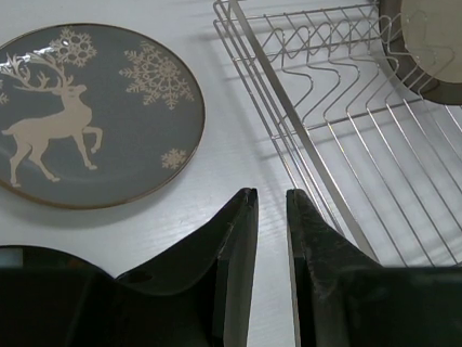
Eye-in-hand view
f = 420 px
To centre the dish rack at [426, 183] in a zoomed-in view, which direction should the view window pan, right or left?
=> right
Is it false that the dish rack at [426, 183] sits left of the photo's centre?
=> yes
